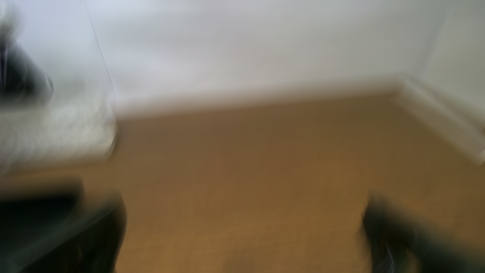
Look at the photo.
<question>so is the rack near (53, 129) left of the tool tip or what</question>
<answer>Yes.</answer>
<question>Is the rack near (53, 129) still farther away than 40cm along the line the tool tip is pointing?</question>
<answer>No.</answer>
